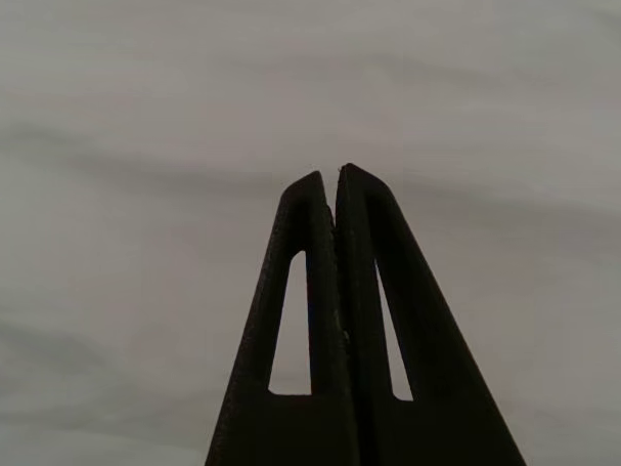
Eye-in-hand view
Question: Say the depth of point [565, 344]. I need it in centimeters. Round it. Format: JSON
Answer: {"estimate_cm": 22}

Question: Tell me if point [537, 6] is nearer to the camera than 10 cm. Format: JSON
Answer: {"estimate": false}

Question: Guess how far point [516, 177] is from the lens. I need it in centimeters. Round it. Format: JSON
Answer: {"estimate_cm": 22}

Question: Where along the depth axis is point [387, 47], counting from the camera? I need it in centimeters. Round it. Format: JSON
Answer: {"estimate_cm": 22}

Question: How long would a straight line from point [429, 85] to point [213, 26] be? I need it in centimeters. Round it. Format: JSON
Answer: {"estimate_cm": 7}

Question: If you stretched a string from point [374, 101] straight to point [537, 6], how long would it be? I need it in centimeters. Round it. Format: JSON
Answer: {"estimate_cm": 7}

